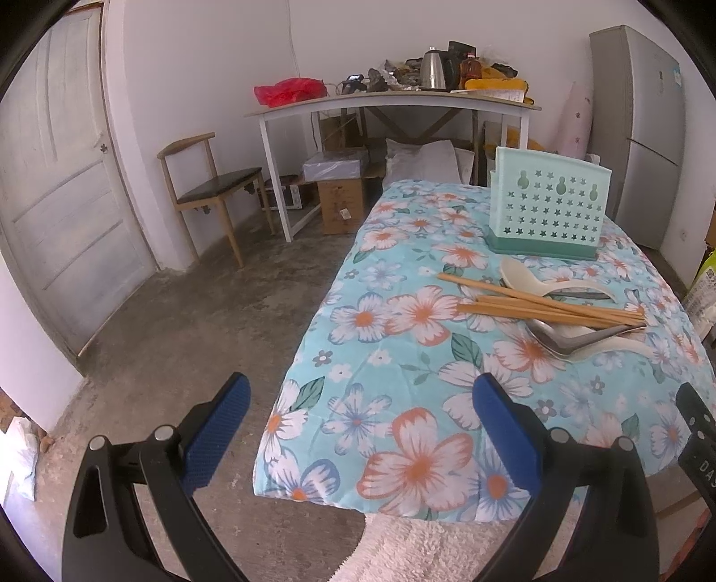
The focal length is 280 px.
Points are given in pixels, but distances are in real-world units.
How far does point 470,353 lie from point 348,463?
120 mm

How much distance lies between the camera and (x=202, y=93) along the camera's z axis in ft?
3.476

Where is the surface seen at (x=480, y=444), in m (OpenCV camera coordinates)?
(0.079, 0.093, 0.148)

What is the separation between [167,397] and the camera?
728 millimetres

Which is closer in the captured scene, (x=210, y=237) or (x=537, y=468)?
(x=537, y=468)

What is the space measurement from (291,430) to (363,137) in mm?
2109

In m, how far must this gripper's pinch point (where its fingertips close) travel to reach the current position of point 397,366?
0.074

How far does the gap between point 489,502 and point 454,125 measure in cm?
206.5

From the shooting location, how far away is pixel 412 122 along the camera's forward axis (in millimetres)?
1617

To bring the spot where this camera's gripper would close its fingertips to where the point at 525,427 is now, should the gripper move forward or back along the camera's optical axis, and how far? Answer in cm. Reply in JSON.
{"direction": "back", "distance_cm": 6.4}

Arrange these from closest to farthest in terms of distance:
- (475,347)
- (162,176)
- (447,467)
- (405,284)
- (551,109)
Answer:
(447,467) → (475,347) → (405,284) → (162,176) → (551,109)

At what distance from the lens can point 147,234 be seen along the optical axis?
1.224 metres

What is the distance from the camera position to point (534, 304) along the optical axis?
22.7 cm

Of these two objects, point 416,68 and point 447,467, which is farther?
point 416,68

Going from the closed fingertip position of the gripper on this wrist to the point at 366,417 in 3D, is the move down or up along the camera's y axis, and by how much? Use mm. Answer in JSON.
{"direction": "down", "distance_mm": 42}

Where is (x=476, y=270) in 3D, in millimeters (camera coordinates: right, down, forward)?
(133, -34, 288)

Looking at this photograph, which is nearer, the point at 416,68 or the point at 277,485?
the point at 277,485

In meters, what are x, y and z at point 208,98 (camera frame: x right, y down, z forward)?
(-0.889, -1.201, 1.116)

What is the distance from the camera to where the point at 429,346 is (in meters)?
0.208

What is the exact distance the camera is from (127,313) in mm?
1098

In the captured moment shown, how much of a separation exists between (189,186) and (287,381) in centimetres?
150.1

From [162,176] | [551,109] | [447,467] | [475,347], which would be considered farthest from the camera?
[551,109]

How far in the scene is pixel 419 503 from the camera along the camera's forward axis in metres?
0.134

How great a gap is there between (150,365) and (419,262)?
1.074 meters

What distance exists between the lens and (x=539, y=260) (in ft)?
0.970

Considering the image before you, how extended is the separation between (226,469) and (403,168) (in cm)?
145.8

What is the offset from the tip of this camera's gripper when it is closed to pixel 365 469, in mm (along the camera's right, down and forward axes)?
(5, 70, 18)
